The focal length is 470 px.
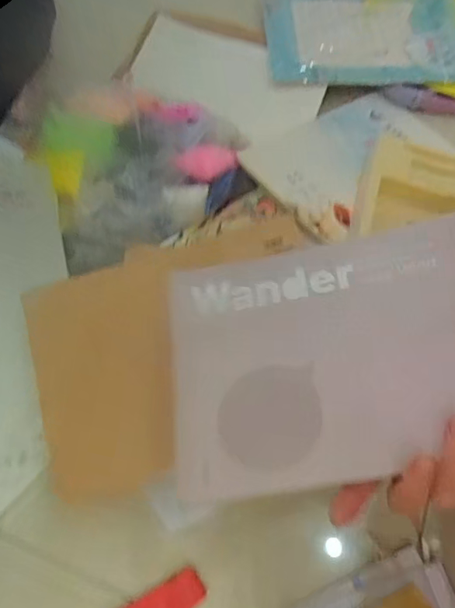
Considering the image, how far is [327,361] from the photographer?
1.139 ft

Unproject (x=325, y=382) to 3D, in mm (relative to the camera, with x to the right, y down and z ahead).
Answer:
(71, 57, 342)

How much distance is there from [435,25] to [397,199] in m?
0.331

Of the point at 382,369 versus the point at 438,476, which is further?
the point at 382,369

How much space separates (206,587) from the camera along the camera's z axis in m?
0.401

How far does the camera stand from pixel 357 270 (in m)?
0.378

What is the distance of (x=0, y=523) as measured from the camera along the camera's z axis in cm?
42.7

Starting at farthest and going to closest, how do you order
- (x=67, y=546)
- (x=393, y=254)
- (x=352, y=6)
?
(x=352, y=6) > (x=67, y=546) > (x=393, y=254)

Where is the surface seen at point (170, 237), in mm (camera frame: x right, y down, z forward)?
(-60, -70, 496)

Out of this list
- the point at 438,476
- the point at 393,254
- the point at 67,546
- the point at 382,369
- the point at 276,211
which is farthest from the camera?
the point at 276,211

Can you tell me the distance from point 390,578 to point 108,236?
15.59 inches

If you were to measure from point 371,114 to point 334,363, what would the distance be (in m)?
0.402

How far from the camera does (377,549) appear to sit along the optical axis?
0.408m

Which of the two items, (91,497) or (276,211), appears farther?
(276,211)

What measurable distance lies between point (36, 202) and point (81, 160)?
0.059 meters

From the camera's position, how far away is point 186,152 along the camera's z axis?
1.595 feet

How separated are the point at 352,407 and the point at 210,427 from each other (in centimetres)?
10.4

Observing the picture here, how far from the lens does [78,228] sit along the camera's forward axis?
1.503 feet

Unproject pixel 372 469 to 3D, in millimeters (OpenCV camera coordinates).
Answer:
(94, 108, 307)

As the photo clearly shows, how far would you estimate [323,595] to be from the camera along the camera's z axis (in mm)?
392

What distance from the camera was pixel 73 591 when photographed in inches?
15.95

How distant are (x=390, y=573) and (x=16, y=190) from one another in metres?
0.486
